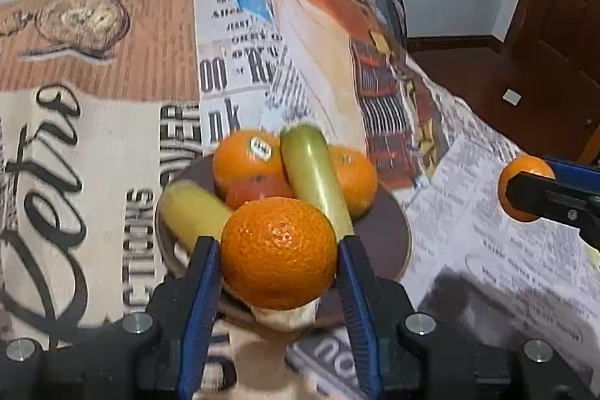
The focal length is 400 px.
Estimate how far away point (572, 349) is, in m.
0.23
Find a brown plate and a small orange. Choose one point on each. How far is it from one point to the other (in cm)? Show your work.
Brown plate: at (383, 230), depth: about 30.8 cm
Small orange: at (249, 153), depth: about 30.0 cm
Gap across the image: about 12.2 cm
Depth gap = 30.8 - 30.0 = 0.8 cm
Total distance = sqrt(gap across the image^2 + depth gap^2) = sqrt(12.2^2 + 0.8^2) = 12.2 cm
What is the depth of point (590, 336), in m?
0.24
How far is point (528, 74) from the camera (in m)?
1.89
